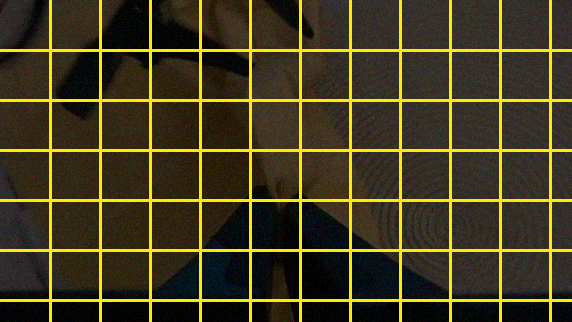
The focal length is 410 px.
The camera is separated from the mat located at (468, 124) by 0.310 m.
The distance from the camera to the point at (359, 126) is 0.322 m.
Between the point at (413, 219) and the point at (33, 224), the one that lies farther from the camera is the point at (33, 224).
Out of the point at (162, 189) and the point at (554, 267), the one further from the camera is the point at (162, 189).
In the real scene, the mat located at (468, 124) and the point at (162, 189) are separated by 0.241 m, point to point.
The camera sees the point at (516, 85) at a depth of 0.308 m.
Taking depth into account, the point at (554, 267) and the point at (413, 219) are 0.090 m apart.
